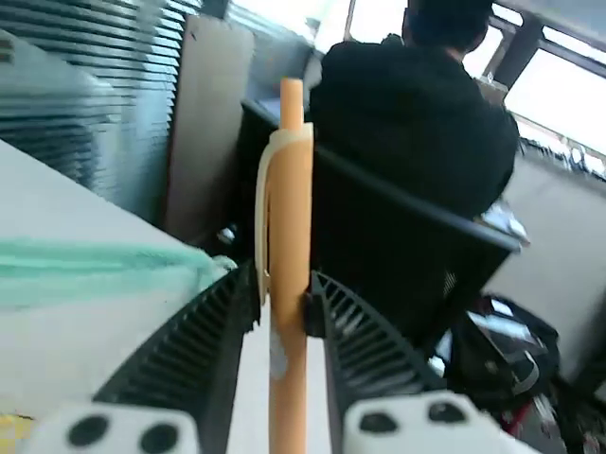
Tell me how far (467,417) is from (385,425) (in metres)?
0.015

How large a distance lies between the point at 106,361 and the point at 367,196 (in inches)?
19.40

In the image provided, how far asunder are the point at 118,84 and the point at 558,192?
178.5 cm

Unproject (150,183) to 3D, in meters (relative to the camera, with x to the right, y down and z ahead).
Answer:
(-0.490, -0.133, 1.287)

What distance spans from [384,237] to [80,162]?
0.746 m

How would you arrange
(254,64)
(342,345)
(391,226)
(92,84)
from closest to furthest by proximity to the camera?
1. (342,345)
2. (391,226)
3. (92,84)
4. (254,64)

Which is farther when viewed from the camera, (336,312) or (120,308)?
(120,308)

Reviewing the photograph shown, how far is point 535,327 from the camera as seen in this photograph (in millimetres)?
1422

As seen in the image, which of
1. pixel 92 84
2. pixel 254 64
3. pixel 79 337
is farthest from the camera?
pixel 254 64

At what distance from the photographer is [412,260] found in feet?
2.519

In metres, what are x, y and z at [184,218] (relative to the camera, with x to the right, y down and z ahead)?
(-0.459, -0.033, 1.521)

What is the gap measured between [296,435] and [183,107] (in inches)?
48.07

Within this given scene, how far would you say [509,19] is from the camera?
69.19 inches

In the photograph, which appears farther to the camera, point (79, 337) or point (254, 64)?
point (254, 64)

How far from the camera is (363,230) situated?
76.5 cm

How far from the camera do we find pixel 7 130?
2.676 ft

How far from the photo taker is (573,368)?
200.7 centimetres

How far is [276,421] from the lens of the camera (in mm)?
141

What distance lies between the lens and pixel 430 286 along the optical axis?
2.607 feet

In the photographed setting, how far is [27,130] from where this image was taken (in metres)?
0.859

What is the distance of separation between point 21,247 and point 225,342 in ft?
1.636

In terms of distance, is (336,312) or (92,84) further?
(92,84)

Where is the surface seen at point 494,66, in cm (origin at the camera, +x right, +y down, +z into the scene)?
(77.2, -68.3, 182.3)
